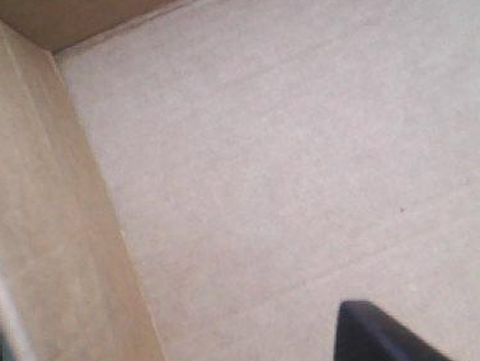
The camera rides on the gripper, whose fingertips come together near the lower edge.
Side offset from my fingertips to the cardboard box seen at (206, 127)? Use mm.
14 millimetres right
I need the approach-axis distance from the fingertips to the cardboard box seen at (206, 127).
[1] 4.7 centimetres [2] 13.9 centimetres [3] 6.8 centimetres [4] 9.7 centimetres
4
